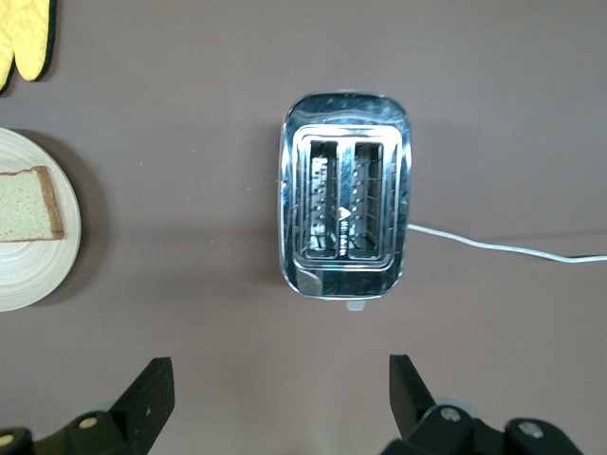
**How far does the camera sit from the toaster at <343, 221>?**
About 46.2 centimetres.

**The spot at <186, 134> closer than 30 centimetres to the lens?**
no

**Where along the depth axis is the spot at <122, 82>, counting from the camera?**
58.0 centimetres or so.

